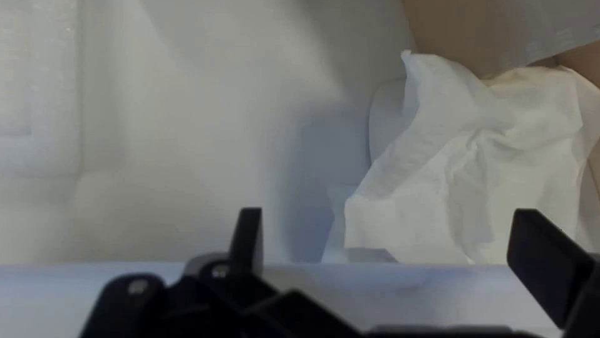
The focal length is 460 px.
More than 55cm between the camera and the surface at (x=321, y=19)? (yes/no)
no
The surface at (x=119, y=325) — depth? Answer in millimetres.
That's 93mm.
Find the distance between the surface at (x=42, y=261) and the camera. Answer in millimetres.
It's 247mm away.
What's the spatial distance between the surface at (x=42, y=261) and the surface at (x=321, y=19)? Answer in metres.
Looks like 0.216m.
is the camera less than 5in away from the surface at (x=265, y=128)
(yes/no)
no
